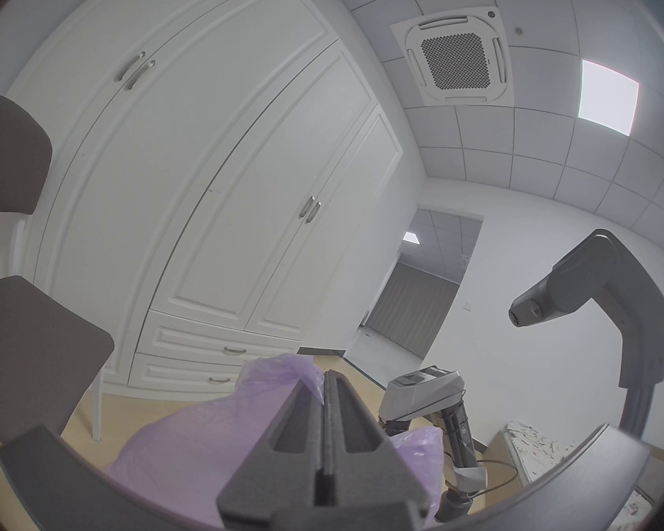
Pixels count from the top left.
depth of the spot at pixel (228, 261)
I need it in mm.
around 683 mm
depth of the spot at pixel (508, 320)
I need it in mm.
around 1718 mm
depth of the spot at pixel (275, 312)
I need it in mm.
around 918 mm
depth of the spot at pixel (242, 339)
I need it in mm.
around 819 mm
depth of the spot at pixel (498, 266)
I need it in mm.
around 1949 mm
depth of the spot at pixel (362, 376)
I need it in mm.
around 2299 mm
